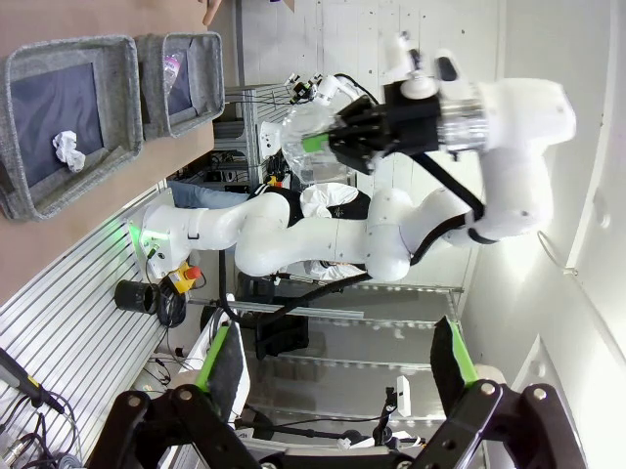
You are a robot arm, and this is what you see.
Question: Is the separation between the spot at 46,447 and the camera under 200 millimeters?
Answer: no

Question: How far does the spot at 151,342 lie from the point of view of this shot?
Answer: Its depth is about 98.4 centimeters.

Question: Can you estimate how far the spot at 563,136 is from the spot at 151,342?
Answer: Looks like 112.5 centimeters.

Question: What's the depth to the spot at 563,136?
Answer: Close to 34.9 centimeters.

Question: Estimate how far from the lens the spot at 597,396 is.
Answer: Estimated at 141.8 centimeters.

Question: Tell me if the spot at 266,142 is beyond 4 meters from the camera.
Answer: no

